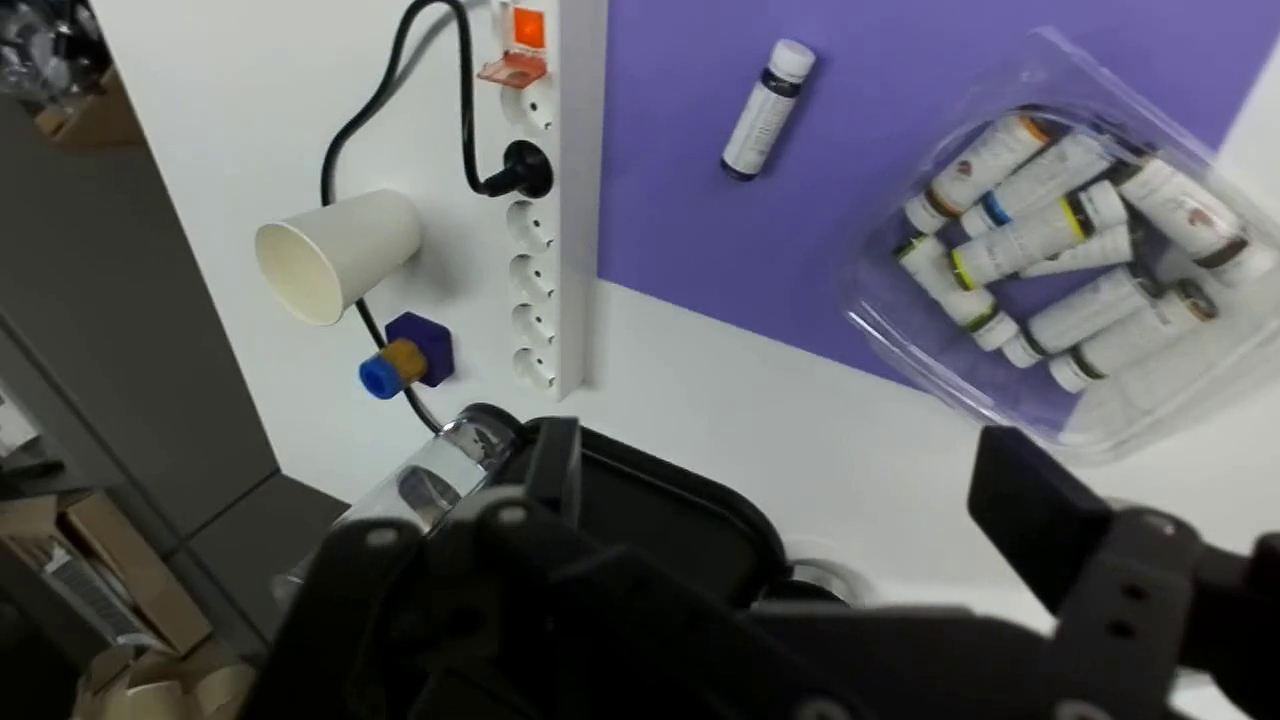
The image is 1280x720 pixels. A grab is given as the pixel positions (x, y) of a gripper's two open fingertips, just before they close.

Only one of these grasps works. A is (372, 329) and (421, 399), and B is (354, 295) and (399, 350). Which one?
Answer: A

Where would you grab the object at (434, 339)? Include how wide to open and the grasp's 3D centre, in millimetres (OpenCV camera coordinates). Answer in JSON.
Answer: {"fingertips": [[376, 338], [420, 391]], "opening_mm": 61, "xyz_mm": [-224, 1, 668]}

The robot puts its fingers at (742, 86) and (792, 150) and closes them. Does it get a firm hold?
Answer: Yes

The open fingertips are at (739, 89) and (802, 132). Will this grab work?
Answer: Yes

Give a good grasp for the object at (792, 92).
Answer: [[738, 90], [804, 129]]

